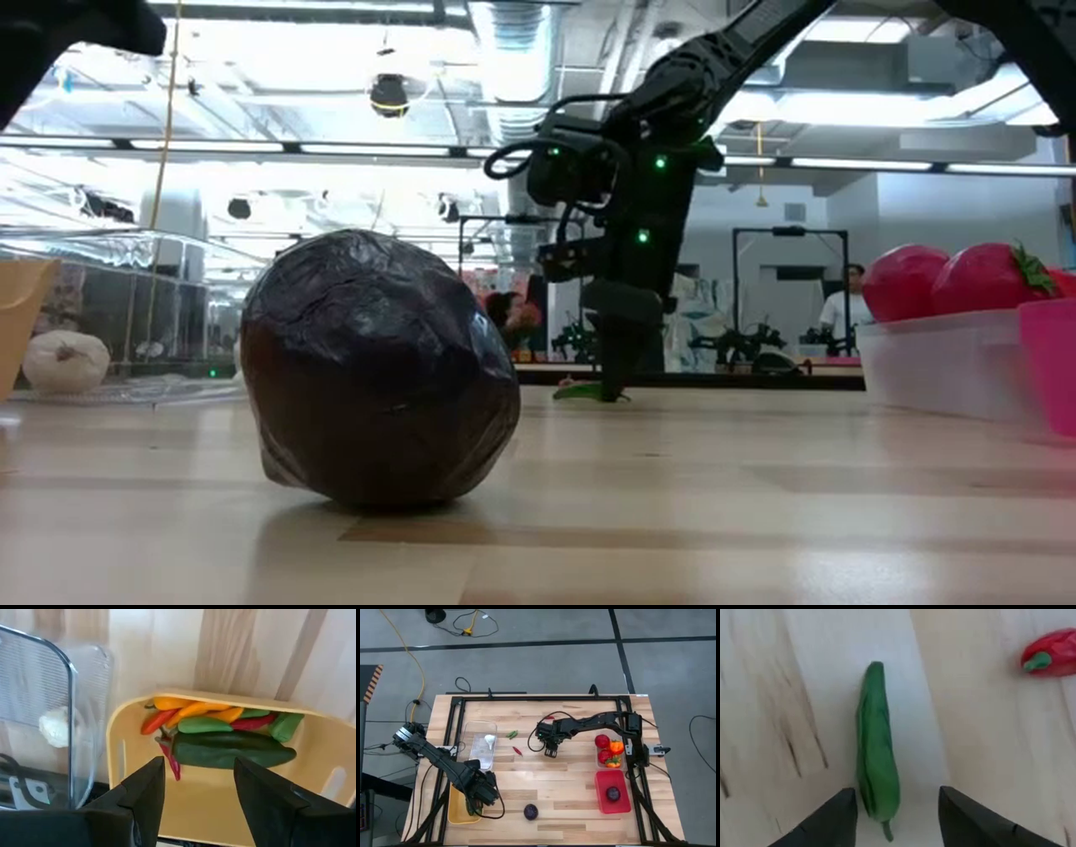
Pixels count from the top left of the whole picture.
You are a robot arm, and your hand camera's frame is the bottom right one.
Camera-to-green chilli at <879, 771> range?
A. 5.6 cm
B. 3.2 cm
C. 9.7 cm
-> C.
Grasp planning: width of the green chilli at <879, 771>?
A. 5.1 cm
B. 1.2 cm
C. 2.5 cm
D. 10.3 cm
-> B.
The green chilli at <879, 771>: how long?
A. 10.3 cm
B. 6.2 cm
-> B.
